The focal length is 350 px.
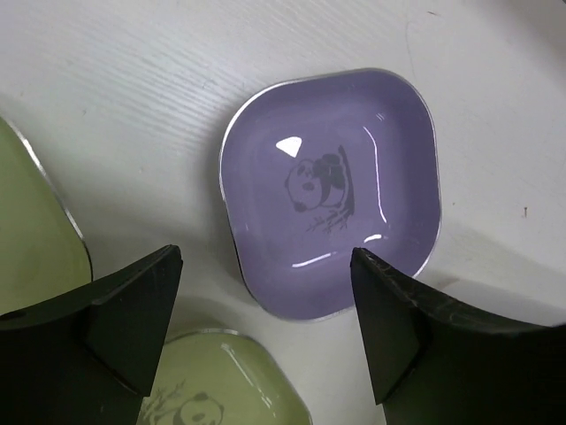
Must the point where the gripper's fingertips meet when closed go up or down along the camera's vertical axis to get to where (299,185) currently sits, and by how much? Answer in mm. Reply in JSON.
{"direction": "up", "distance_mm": 37}

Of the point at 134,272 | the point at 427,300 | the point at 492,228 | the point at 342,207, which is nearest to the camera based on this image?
the point at 427,300

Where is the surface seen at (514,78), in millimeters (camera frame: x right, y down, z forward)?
(197, -114, 284)

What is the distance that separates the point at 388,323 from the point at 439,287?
0.225 metres

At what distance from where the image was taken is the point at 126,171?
0.197 m

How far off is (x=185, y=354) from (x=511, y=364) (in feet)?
0.684

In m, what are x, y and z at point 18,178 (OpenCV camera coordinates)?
(-0.132, -0.019, 0.175)

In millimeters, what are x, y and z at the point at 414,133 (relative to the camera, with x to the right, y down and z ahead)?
(92, -55, 231)

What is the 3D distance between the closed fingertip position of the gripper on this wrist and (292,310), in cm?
8.1

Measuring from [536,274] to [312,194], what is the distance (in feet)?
0.845

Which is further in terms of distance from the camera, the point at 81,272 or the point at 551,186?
the point at 551,186

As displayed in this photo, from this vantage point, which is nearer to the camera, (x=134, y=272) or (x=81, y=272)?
(x=134, y=272)

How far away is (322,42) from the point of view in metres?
0.224

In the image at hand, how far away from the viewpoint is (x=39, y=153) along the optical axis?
0.595 feet

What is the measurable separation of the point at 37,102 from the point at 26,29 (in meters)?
0.035

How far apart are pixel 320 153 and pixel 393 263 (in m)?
0.095

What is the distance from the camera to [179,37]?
195mm

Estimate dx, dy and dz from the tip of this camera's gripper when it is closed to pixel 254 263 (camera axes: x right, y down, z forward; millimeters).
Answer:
(-9, 14, 75)

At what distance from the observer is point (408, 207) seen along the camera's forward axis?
0.251 m

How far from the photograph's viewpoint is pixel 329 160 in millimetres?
237

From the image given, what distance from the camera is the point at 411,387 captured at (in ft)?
0.266

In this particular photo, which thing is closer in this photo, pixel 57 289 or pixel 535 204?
pixel 57 289

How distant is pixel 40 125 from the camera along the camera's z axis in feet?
0.589

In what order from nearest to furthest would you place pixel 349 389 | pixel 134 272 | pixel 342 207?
1. pixel 134 272
2. pixel 342 207
3. pixel 349 389

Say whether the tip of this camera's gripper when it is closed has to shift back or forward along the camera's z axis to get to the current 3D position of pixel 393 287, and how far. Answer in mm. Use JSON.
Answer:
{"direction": "back", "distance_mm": 53}

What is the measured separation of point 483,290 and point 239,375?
0.228 metres

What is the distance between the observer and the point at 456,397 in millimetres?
65
